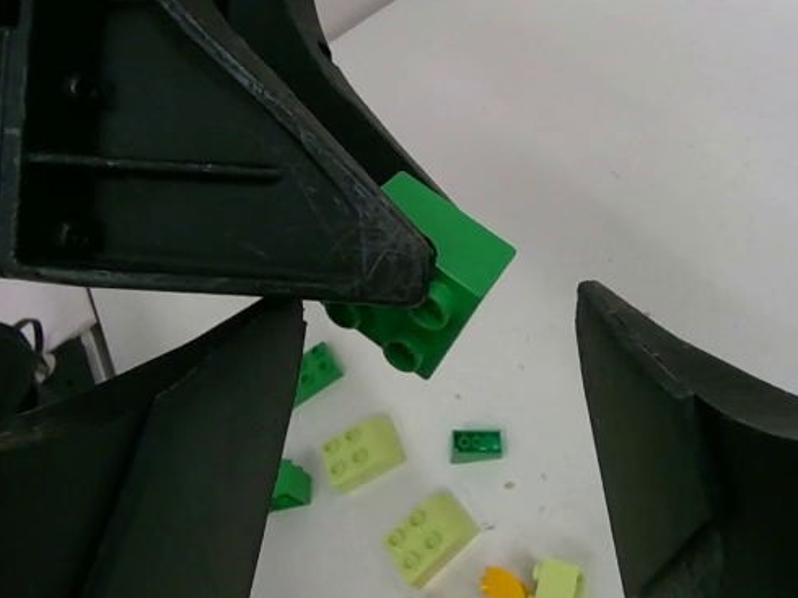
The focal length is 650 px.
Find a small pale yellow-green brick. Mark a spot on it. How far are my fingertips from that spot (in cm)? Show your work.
Where the fingertips would meet: at (439, 298), depth ≈ 14.9 cm
Small pale yellow-green brick: at (438, 527), depth ≈ 37.7 cm
Forward = object depth - fingertip depth = 37.7 - 14.9 = 22.8 cm
Right of the fingertips ≈ -0.9 cm
Down from the fingertips ≈ 16.5 cm
Distance = √(forward² + right² + down²) = √(22.8² + (-0.9)² + 16.5²) = 28.2 cm
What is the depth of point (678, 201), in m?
0.489
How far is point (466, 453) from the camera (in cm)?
40.2
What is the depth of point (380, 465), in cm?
41.5
